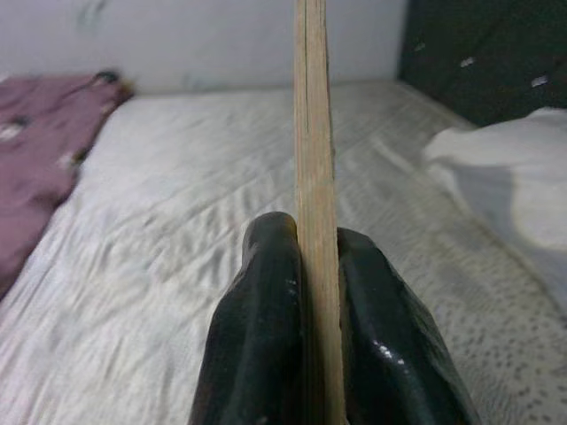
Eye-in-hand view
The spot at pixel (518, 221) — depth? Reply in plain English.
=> Maybe 22.3 in.
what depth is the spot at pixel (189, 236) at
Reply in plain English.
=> The depth is 26.1 in.
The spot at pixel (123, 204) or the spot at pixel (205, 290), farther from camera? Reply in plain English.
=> It would be the spot at pixel (123, 204).
